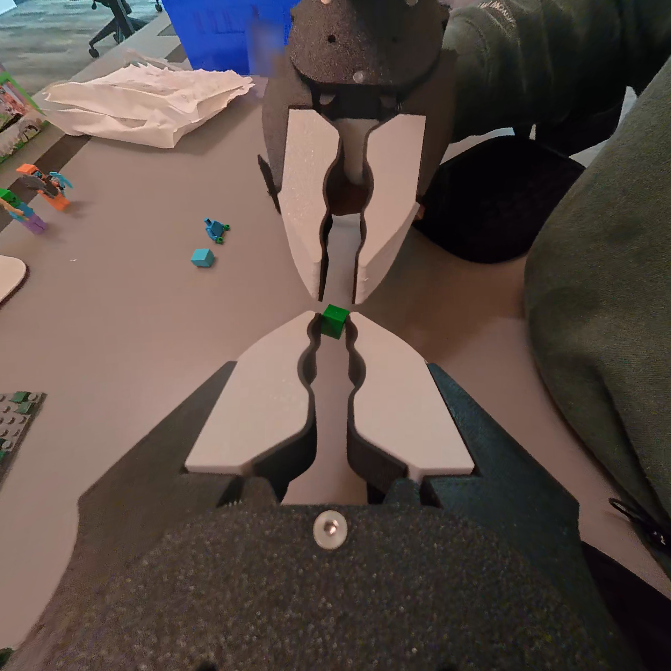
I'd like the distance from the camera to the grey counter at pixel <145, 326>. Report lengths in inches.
Around 9.2 inches.
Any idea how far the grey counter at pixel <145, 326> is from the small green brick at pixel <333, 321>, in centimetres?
Around 18.0 centimetres.
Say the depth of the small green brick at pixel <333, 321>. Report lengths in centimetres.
Around 14.1 centimetres.
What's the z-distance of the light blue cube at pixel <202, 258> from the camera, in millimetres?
Around 254 millimetres.
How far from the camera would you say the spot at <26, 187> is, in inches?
Around 13.5 inches.
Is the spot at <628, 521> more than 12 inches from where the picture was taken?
No.
